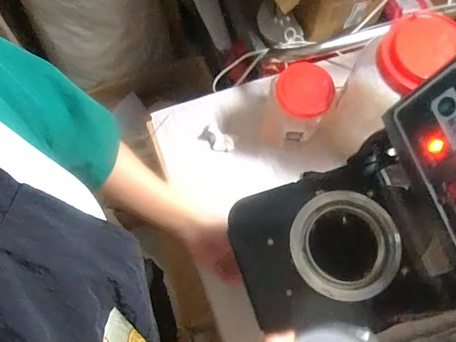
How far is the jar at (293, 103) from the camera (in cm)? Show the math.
Opposite edges: (298, 62), (298, 142)
True size ≈ 13.3 cm
Apparent size = 142 - 62 = 80 px
Focal length ≈ 410 px
Depth = focal length × true size / apparent size = 410 × 13.3 / 80 = 68.2 cm
